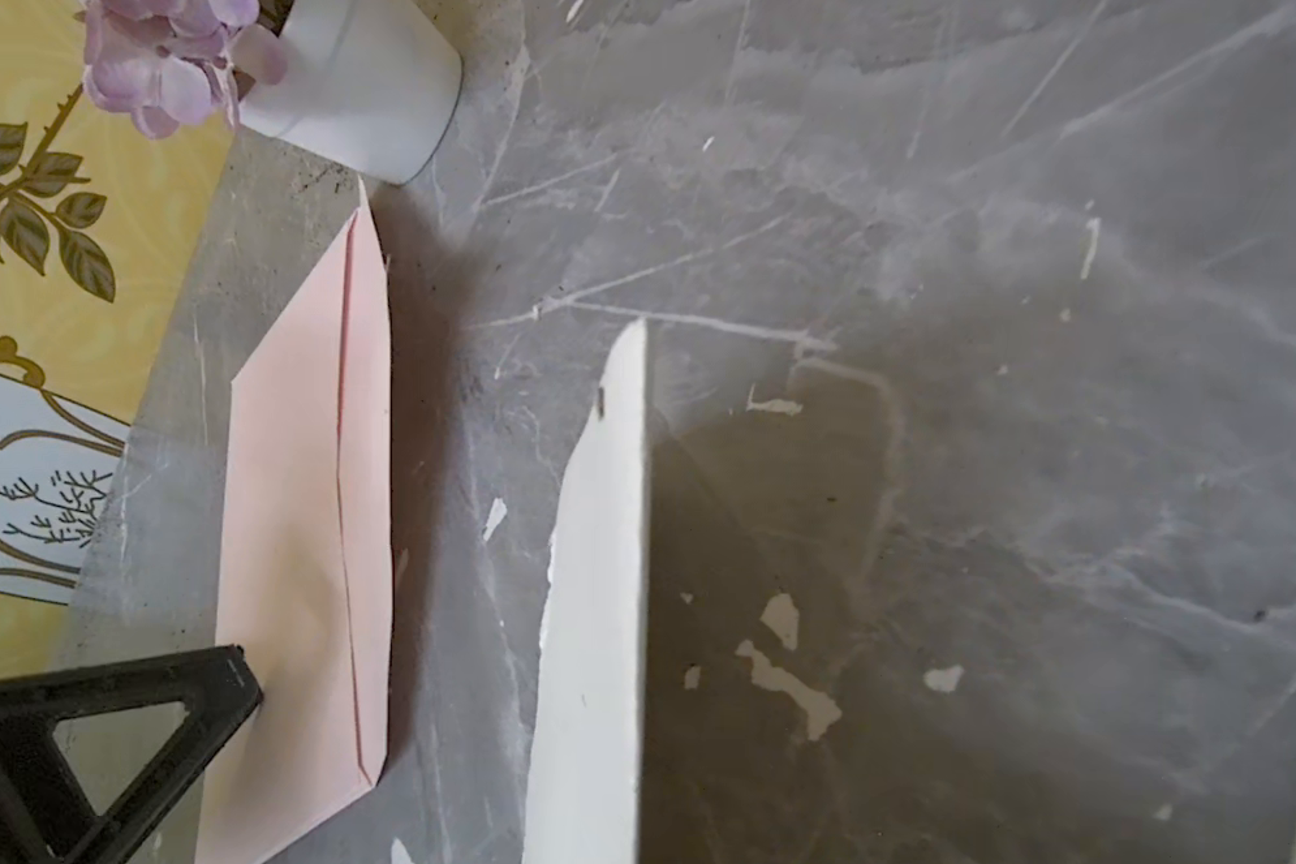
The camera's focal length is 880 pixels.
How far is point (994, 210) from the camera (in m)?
0.142
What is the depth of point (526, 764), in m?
0.189
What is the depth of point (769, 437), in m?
0.164
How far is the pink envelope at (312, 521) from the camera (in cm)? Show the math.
True size ≈ 21.0 cm
Edge pixels: (287, 844), (334, 241)
Apparent size = √((334 - 287)² + (844 - 241)²) = 605 px
Depth = focal length × true size / apparent size = 880 × 21.0 / 605 = 30.5 cm
